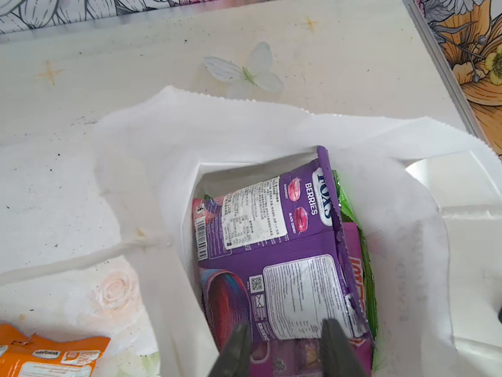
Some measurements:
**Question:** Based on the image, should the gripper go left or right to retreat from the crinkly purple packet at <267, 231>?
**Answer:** Right

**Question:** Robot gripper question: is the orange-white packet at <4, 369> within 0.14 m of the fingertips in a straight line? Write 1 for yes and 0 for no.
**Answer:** 0

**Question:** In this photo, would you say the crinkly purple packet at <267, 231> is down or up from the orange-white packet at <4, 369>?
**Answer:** Up

